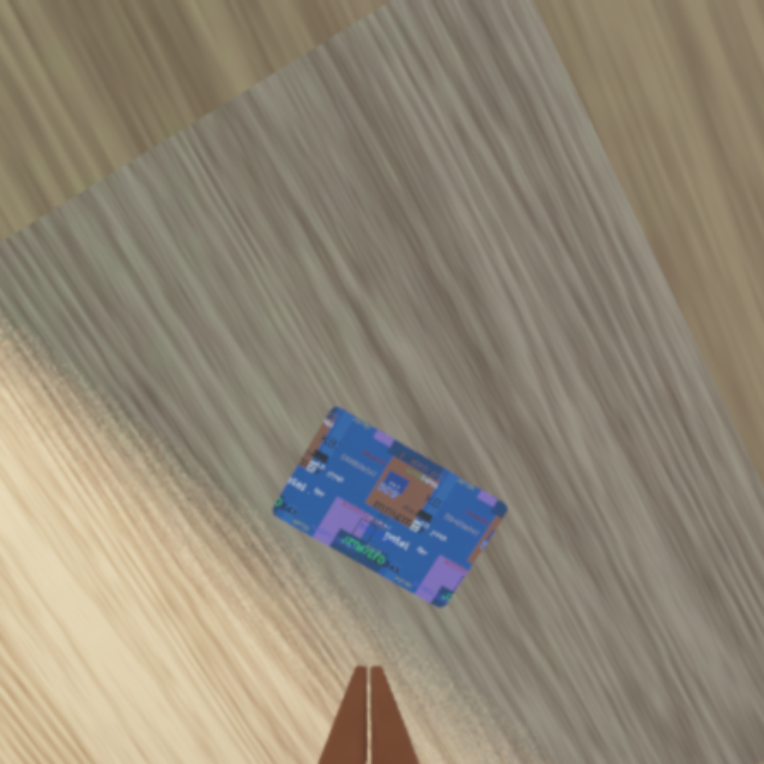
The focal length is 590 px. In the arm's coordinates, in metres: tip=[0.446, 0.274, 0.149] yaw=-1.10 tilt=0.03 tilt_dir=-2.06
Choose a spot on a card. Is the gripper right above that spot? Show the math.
Card: at (388, 508)
Going straight down, the gripper lands at: (363, 511)
Gap right in the picture: about 0.011 m
Gap up in the picture: about 0.001 m
Picture right, in the arm's axes = (cos(yaw), sin(yaw)) = (cos(-1.10), sin(-1.10)) = (0.454, -0.891)
Picture up, in the arm's axes = (-sin(yaw), cos(yaw)) = (0.891, 0.454)
Move = gap right * picture right + gap up * picture up = 0.011 * (0.454, -0.891) + 0.001 * (0.891, 0.454) = (0.006, -0.009) m
New position = tip + move = (0.446, 0.274) + (0.006, -0.009) = (0.452, 0.265) m
Length of the move = sqrt(0.006^2 + (-0.009)^2) = 0.011 m
Lined up (within 0.02 m)? 0.011 < 0.02, so yes
